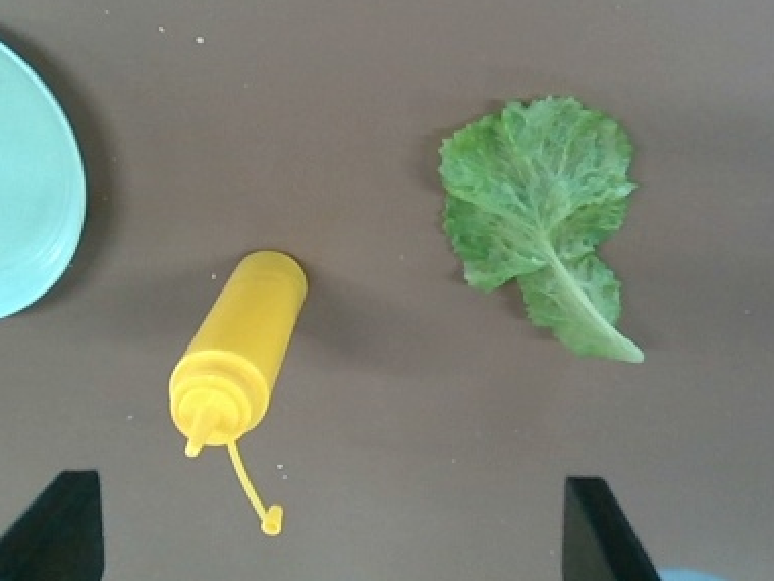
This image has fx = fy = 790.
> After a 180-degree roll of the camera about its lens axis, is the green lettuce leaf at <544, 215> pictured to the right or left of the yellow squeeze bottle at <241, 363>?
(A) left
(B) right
(A)
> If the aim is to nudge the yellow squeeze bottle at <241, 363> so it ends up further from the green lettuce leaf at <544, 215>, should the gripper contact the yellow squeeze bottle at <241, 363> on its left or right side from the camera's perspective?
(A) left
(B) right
(B)
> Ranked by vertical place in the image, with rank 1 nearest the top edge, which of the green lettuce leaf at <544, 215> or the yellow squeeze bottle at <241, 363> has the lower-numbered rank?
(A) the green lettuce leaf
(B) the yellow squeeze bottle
(A)
